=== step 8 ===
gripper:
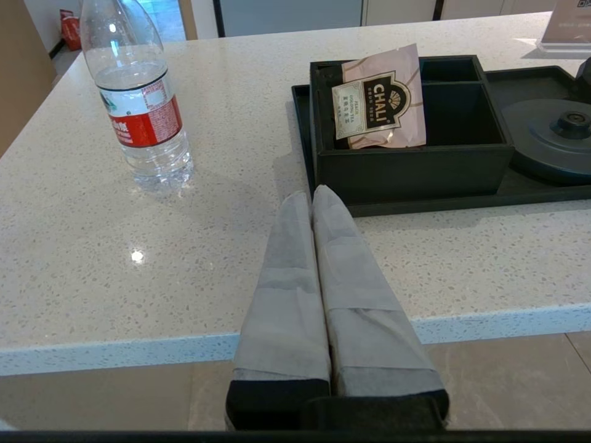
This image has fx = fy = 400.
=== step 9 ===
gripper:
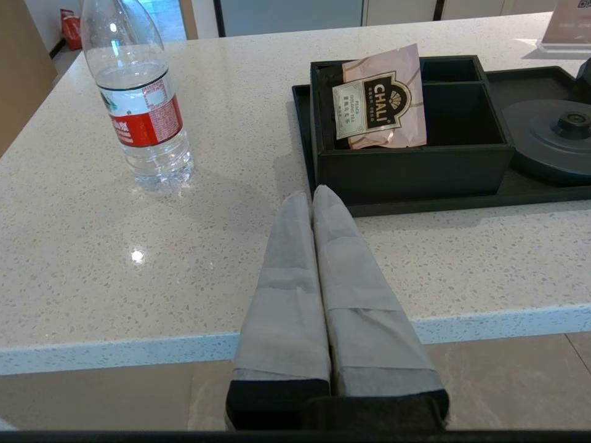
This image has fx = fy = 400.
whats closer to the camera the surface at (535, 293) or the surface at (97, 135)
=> the surface at (535, 293)
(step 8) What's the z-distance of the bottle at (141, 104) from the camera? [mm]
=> 330 millimetres
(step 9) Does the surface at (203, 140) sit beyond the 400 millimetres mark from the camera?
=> yes
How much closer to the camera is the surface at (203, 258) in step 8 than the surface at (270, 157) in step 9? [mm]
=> 101 millimetres
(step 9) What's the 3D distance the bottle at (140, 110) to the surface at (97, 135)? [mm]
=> 194 millimetres
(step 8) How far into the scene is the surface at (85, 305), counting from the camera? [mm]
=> 312 millimetres
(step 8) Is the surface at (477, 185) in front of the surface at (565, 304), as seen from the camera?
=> no
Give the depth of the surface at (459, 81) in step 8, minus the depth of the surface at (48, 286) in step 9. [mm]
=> 57 millimetres
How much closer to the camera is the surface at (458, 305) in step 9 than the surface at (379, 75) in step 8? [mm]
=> 51 millimetres
